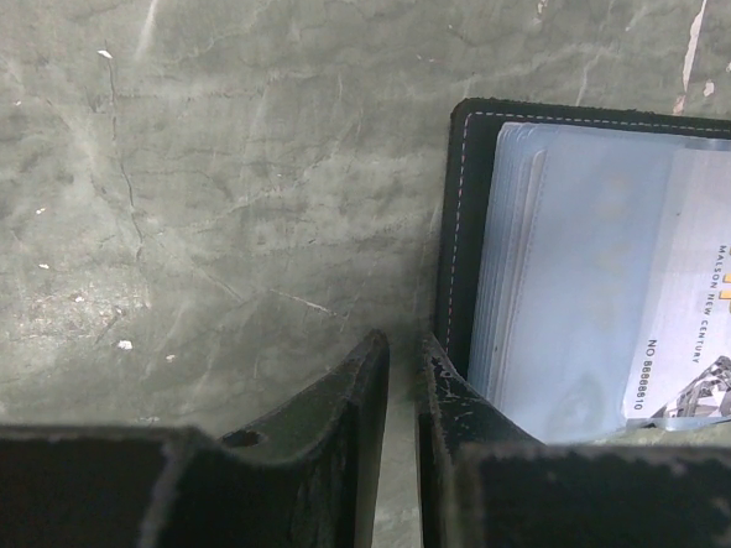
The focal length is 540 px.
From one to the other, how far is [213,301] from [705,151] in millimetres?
138

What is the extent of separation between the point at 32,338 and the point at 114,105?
59 mm

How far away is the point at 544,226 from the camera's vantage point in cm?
13.2

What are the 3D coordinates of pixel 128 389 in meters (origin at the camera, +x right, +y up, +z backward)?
(-0.061, -0.030, -0.145)

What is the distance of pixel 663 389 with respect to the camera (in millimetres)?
156

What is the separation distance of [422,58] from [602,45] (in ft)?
0.165

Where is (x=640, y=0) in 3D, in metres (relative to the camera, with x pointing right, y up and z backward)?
(0.073, 0.073, -0.134)

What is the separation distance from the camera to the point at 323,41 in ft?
0.412

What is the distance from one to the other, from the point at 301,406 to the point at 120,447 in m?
0.058

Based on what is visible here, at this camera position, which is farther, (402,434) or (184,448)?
(402,434)

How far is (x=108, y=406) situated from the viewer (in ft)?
0.476

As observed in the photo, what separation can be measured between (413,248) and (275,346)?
0.151 ft

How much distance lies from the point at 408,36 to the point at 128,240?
83mm

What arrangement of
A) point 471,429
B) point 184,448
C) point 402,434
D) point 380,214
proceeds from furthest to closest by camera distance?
point 402,434 → point 380,214 → point 471,429 → point 184,448

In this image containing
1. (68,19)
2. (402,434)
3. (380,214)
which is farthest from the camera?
(402,434)

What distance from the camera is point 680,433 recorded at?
0.609 ft

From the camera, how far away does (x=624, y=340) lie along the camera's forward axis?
0.482ft

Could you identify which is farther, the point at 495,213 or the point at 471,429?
the point at 495,213

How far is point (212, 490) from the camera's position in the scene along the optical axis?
1.50 inches

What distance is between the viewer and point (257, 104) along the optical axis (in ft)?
0.419

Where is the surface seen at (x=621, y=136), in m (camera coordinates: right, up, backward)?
(0.067, 0.036, -0.134)

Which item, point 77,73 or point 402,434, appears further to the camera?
point 402,434

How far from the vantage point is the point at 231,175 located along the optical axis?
132mm
